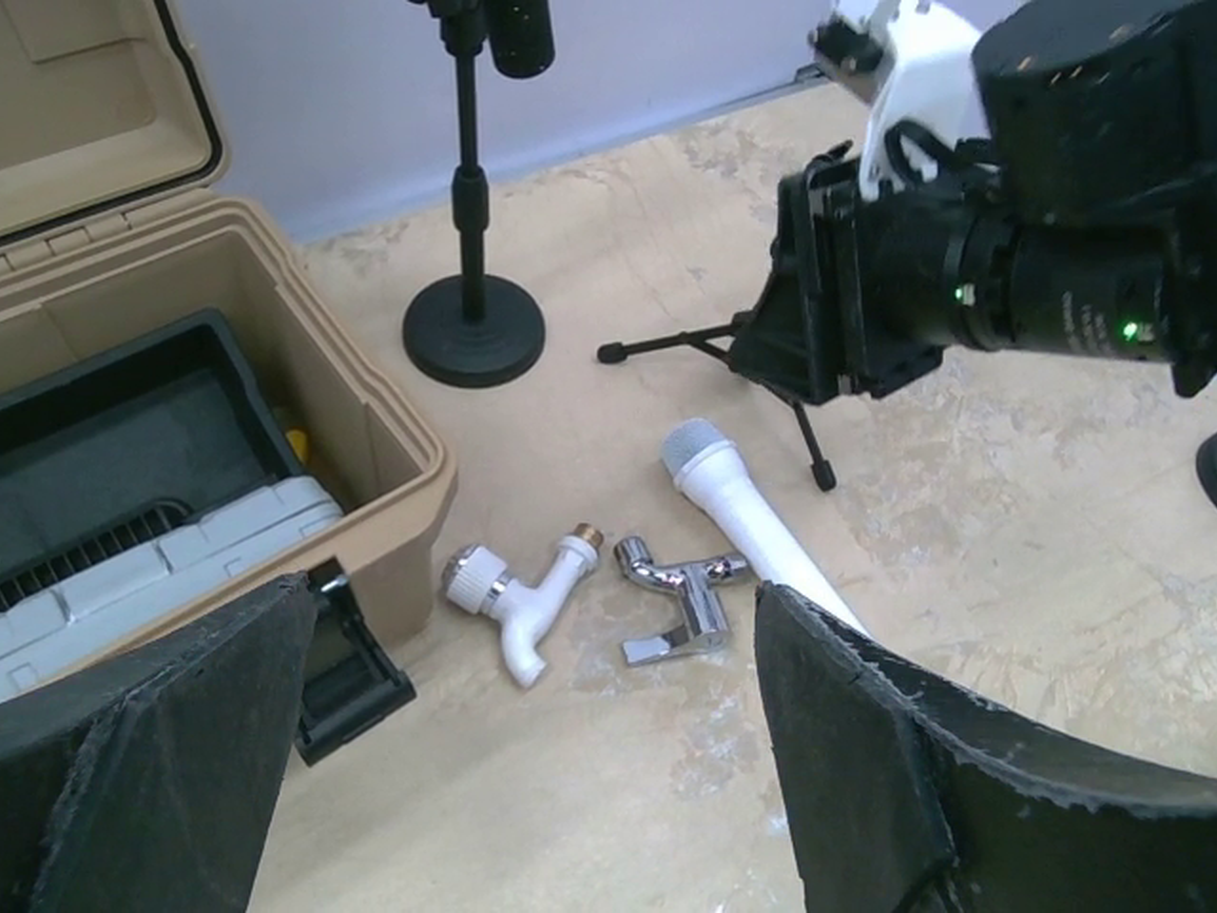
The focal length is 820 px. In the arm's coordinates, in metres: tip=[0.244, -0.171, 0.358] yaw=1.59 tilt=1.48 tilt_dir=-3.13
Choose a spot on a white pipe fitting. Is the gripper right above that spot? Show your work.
White pipe fitting: at (485, 590)
Spot straight below the gripper: (517, 900)
Error right in the picture ≈ -0.025 m
Error up in the picture ≈ 0.162 m
Picture right, in the arm's axes = (cos(yaw), sin(yaw)) = (cos(1.59), sin(1.59)) = (-0.019, 1.000)
Picture up, in the arm's axes = (-sin(yaw), cos(yaw)) = (-1.000, -0.019)
Move = error right × picture right + error up × picture up = -0.025 × (-0.019, 1.000) + 0.162 × (-1.000, -0.019) = (-0.162, -0.028) m
Goal = tip + move = (0.244, -0.171) + (-0.162, -0.028) = (0.082, -0.199) m
Length of the move = √((-0.162)² + (-0.028)²) = 0.164 m
Lined up (within 0.02 m)? 0.164 ≥ 0.02, so no
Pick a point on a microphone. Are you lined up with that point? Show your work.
Microphone: at (704, 461)
Spot straight below the gripper: (517, 900)
Error right in the picture ≈ 0.112 m
Error up in the picture ≈ 0.252 m
Picture right, in the arm's axes = (cos(yaw), sin(yaw)) = (cos(1.59), sin(1.59)) = (-0.019, 1.000)
Picture up, in the arm's axes = (-sin(yaw), cos(yaw)) = (-1.000, -0.019)
Move = error right × picture right + error up × picture up = 0.112 × (-0.019, 1.000) + 0.252 × (-1.000, -0.019) = (-0.254, 0.107) m
Goal = tip + move = (0.244, -0.171) + (-0.254, 0.107) = (-0.010, -0.064) m
Length of the move = √((-0.254)² + 0.107²) = 0.276 m
Lined up (within 0.02 m)? 0.276 ≥ 0.02, so no
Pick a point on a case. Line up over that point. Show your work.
Case: at (4, 233)
Spot straight below the gripper: (517, 900)
Error right in the picture ≈ -0.271 m
Error up in the picture ≈ 0.267 m
Picture right, in the arm's axes = (cos(yaw), sin(yaw)) = (cos(1.59), sin(1.59)) = (-0.019, 1.000)
Picture up, in the arm's axes = (-sin(yaw), cos(yaw)) = (-1.000, -0.019)
Move = error right × picture right + error up × picture up = -0.271 × (-0.019, 1.000) + 0.267 × (-1.000, -0.019) = (-0.262, -0.276) m
Goal = tip + move = (0.244, -0.171) + (-0.262, -0.276) = (-0.018, -0.447) m
Length of the move = √((-0.262)² + (-0.276)²) = 0.381 m
Lined up before moving (within 0.02 m)? 0.381 ≥ 0.02, so no
